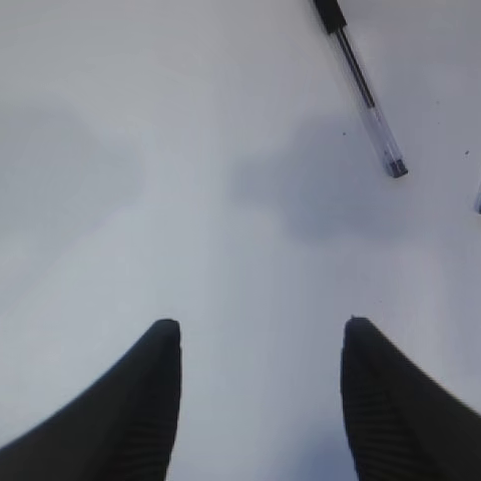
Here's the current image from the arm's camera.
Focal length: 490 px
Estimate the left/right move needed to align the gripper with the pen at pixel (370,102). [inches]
Should be 2 inches to the right.
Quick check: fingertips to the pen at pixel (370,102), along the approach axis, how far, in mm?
Something like 168 millimeters.
